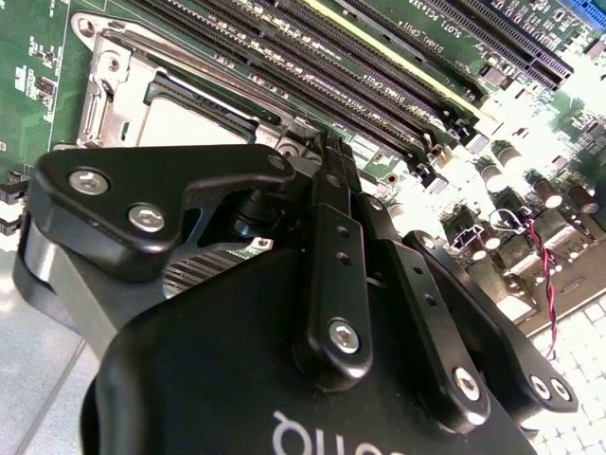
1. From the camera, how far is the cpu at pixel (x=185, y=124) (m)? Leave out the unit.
0.143
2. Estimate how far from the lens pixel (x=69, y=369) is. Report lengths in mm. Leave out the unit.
166
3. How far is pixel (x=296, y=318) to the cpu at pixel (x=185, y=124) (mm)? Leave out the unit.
99
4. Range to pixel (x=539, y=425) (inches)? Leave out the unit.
3.3
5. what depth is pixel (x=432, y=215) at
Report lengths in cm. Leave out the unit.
17.4
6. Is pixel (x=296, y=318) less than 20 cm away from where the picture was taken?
Yes.
